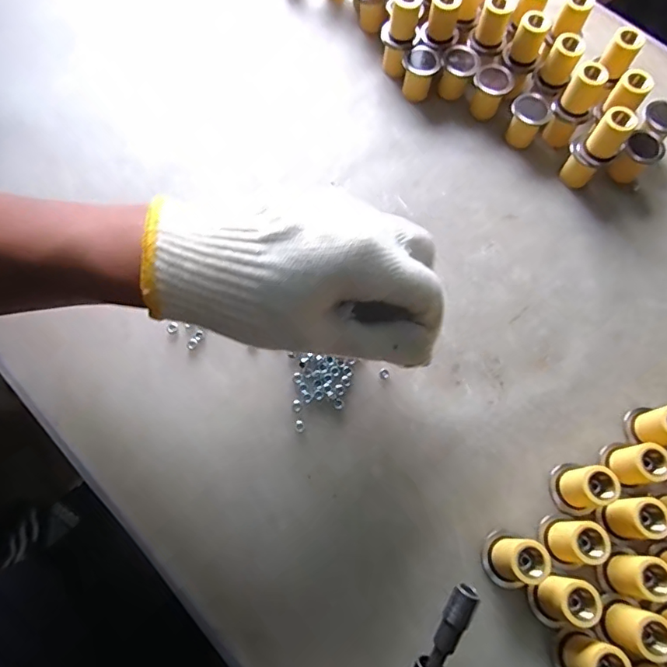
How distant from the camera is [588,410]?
1.085 feet

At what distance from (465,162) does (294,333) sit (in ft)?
0.82

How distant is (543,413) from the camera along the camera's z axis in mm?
328

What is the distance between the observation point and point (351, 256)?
0.21m

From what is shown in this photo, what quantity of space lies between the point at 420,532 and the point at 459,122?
325 mm

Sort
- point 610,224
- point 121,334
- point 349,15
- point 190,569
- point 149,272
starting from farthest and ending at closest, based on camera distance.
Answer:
point 349,15
point 610,224
point 121,334
point 190,569
point 149,272

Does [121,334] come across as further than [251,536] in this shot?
Yes

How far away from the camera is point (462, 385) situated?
331mm

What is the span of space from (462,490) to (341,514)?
0.251 feet

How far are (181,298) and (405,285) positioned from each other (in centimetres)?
10.1

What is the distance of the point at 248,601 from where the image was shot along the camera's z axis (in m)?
0.28

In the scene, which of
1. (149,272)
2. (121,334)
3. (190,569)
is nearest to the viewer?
(149,272)

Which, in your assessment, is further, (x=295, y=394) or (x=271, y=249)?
(x=295, y=394)

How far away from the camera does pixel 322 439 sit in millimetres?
308

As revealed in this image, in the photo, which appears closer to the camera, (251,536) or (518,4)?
(251,536)

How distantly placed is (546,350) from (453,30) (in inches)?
10.51

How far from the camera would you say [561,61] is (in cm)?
37.2

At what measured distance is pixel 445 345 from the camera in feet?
1.12

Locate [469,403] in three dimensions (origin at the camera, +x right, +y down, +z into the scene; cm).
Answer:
(8.9, 4.6, 32.7)

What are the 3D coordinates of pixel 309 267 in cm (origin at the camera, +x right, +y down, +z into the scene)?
(-1.0, -2.8, 21.2)

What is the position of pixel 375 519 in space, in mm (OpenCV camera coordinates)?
(24, 109, 290)

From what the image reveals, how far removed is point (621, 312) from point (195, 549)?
32.8 centimetres

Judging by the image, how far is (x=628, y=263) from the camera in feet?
1.22
